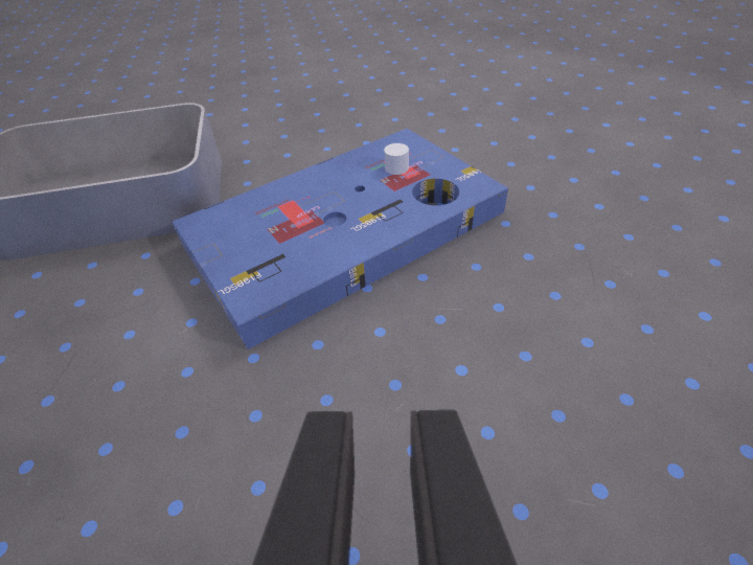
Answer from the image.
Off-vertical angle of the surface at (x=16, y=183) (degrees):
0
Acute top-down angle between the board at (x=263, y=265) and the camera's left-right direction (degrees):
35
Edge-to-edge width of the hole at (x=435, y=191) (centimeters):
3
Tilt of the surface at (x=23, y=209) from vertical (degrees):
0
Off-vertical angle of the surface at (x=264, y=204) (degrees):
90
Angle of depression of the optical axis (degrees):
45
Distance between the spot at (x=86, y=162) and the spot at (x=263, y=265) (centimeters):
19
